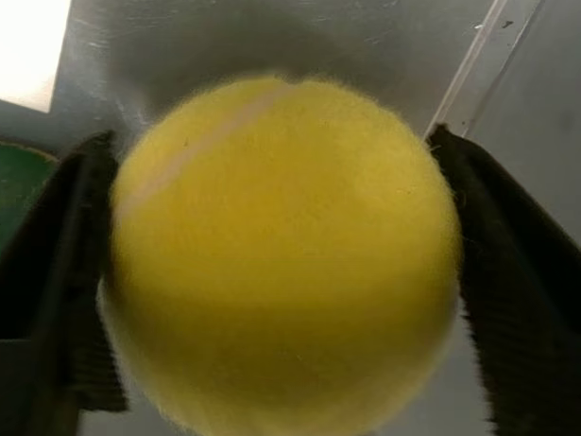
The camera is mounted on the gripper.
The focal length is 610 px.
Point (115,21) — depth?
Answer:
13.2cm
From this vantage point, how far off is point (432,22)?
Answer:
14.0cm
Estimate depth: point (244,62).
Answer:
14.2cm
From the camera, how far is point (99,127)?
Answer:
14.8cm
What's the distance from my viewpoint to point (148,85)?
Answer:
14.3cm
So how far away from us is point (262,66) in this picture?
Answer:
14.3cm
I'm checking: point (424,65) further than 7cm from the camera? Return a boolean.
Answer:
true
